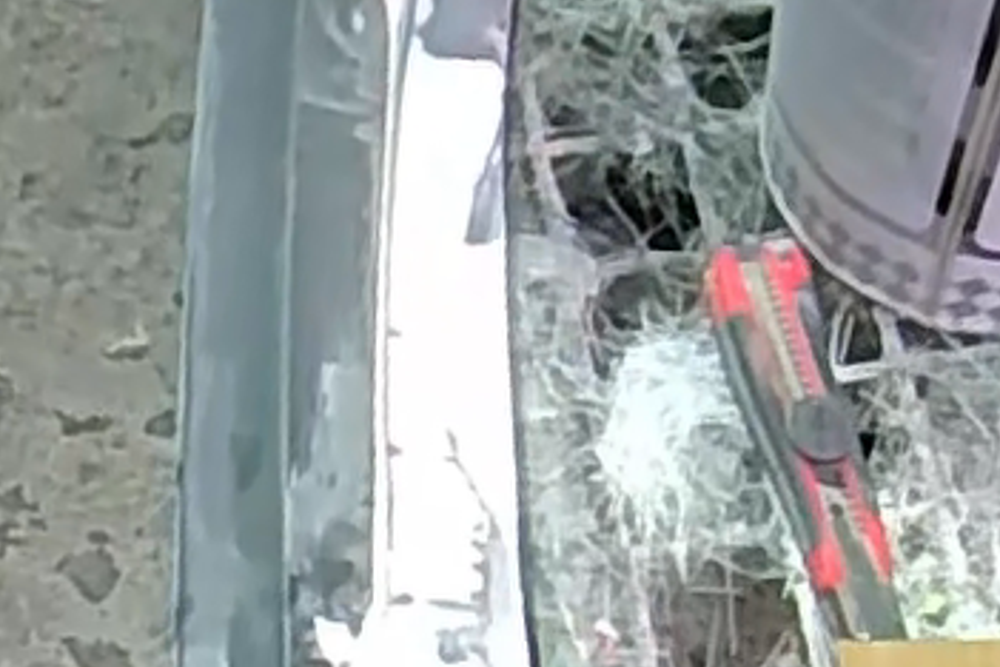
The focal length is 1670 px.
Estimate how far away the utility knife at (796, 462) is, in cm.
55.9
